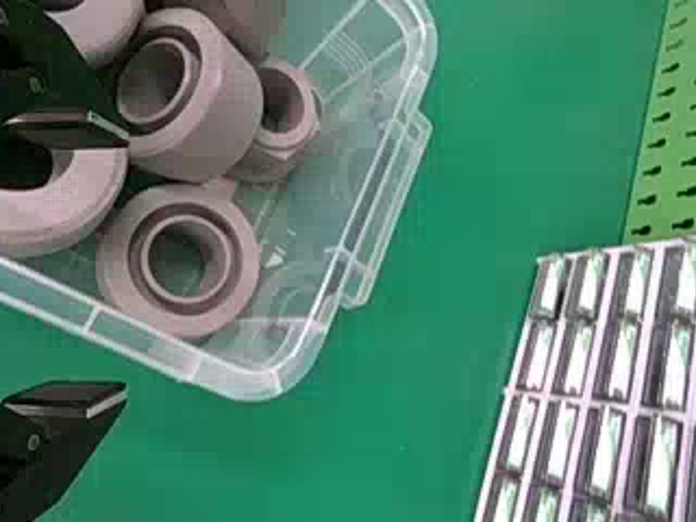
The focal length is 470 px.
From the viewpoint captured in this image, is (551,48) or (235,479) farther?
(551,48)

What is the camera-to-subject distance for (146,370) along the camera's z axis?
1.057ft

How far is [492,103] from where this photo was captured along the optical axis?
1.822 feet

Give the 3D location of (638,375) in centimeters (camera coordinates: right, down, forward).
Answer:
(24.7, 9.7, 40.3)

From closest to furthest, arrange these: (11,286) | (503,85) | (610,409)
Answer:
(11,286) < (610,409) < (503,85)

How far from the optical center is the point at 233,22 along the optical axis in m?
0.293

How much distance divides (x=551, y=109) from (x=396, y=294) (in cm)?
35.2

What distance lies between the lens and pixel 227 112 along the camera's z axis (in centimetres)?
27.0

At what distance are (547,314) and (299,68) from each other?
348 mm

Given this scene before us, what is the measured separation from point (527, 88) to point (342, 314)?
1.285 feet

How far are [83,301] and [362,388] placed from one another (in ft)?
0.906

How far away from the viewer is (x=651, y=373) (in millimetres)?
397

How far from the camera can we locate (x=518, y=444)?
0.456 metres

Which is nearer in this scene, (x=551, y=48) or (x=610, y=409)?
(x=610, y=409)

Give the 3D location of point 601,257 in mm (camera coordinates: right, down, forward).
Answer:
(256, -3, 482)

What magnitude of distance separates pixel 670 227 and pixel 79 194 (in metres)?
0.672

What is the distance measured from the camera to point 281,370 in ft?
0.754

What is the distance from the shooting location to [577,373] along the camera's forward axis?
446mm

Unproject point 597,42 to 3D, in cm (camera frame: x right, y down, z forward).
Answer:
(36.0, -31.7, 68.8)

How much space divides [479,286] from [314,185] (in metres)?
0.249

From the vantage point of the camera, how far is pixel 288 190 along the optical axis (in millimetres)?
377

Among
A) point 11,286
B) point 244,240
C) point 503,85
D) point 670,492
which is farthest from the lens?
point 503,85

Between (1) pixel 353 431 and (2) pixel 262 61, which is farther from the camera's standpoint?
(1) pixel 353 431
